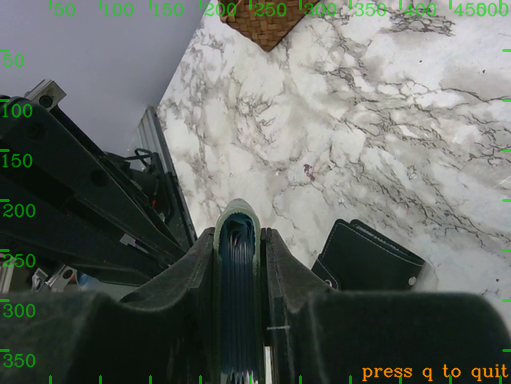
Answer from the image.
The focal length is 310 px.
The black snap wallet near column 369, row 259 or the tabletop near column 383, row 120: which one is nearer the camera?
The black snap wallet is closer.
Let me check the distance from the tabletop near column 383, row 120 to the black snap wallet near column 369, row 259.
Straight line: 0.128 m.
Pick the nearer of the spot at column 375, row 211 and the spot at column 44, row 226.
That's the spot at column 44, row 226.
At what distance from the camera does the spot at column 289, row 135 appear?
Roughly 0.373 m from the viewpoint.
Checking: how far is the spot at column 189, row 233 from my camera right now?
Its depth is about 0.523 m.
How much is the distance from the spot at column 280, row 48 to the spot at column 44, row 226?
It's about 0.380 m.
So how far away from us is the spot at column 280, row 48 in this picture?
0.426 m, roughly.
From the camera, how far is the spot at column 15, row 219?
That's 0.132 m.
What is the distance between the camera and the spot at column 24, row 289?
Approximately 2.162 m.
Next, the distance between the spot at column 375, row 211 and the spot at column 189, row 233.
~0.337 m
